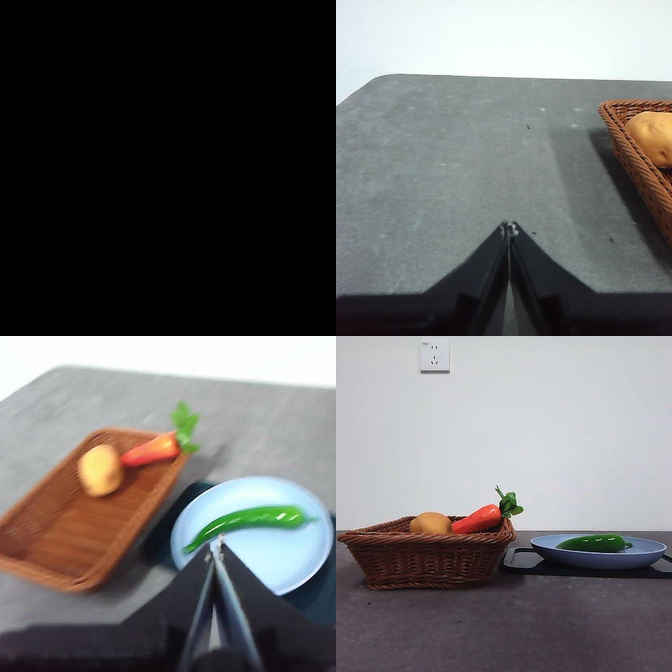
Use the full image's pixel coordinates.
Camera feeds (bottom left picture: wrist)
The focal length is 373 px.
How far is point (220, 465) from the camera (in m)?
0.624
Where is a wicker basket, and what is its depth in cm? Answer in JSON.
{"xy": [43, 541], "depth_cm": 53.6}
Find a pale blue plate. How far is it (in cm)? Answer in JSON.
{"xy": [299, 566], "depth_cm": 44.7}
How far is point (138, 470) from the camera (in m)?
0.622
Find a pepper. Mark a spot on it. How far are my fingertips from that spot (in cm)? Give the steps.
Where the fingertips would meet: pixel (218, 570), depth ≈ 12.3 cm
Pepper: pixel (249, 522), depth ≈ 48.9 cm
Ahead = object depth − fingertip depth = 48.9 − 12.3 = 36.6 cm
Right of the fingertips ≈ 4.4 cm
Down from the fingertips ≈ 2.5 cm
Straight-line distance = √(ahead² + right² + down²) = √(36.6² + 4.4² + 2.5²) = 36.9 cm
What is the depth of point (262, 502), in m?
0.523
